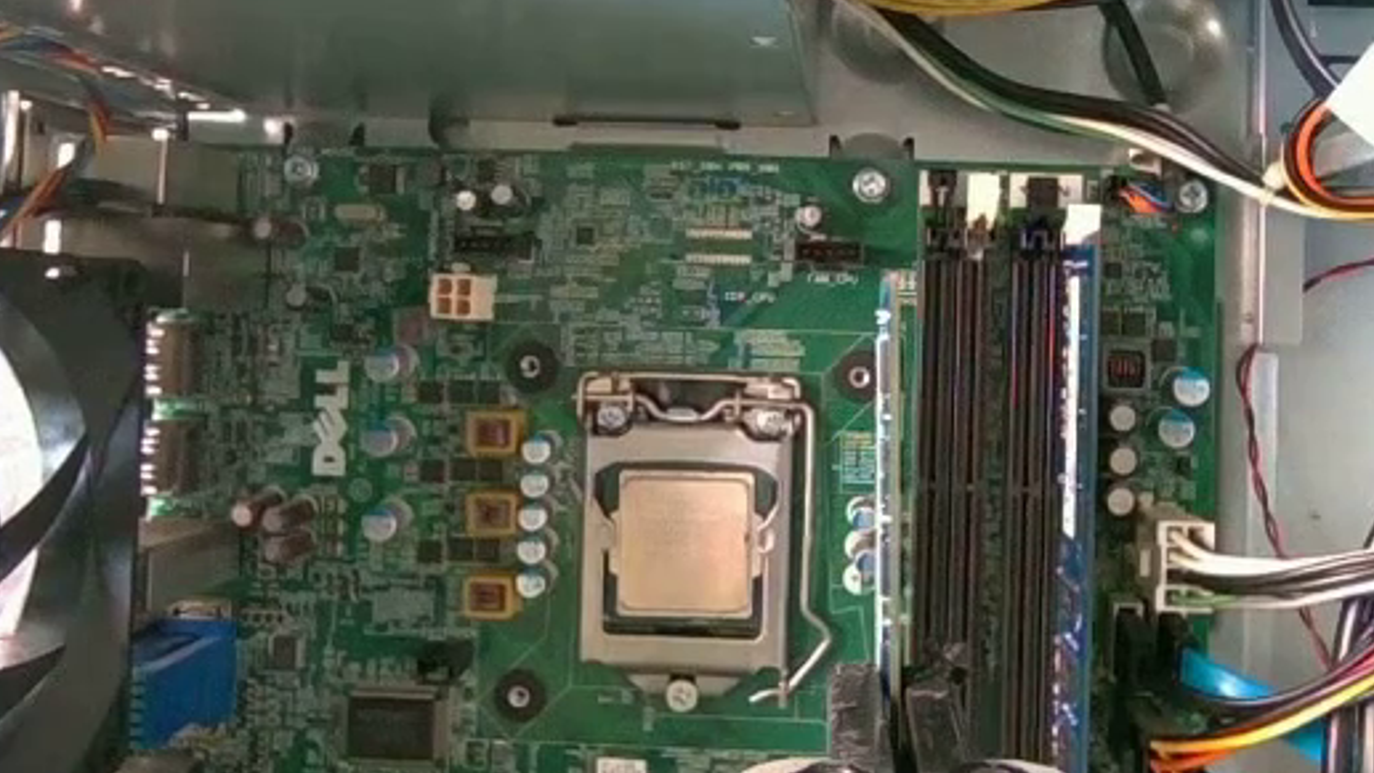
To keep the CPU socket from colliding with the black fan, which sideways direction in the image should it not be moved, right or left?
left
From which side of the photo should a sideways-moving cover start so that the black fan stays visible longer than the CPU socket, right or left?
right
